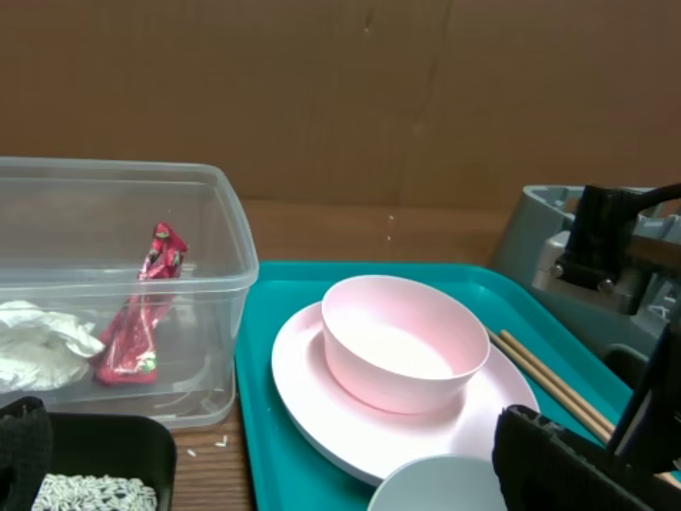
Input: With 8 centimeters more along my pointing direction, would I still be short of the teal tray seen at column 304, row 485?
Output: yes
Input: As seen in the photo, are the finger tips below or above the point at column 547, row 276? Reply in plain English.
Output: In the photo, the finger tips are below the point at column 547, row 276.
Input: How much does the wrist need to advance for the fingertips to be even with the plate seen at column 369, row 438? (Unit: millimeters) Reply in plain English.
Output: Ignoring sideways offset, the plate seen at column 369, row 438 is ahead of the fingertips along the gripper's axis by 143 millimeters.
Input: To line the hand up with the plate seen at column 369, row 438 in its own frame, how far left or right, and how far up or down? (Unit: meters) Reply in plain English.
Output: To center the plate seen at column 369, row 438 on the tool axis, the gripper moves 0.061 meters to the right and 0.159 meters down.
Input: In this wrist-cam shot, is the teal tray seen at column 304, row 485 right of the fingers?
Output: yes
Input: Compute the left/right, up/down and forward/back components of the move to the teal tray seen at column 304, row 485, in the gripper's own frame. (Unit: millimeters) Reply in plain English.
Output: Measured from the fingertips in the tool frame, the teal tray seen at column 304, row 485 lies 17 millimeters to the right, 164 millimeters down and 112 millimeters forward.
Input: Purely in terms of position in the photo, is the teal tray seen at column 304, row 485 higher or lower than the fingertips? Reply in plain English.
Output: The teal tray seen at column 304, row 485 is lower in the photo.
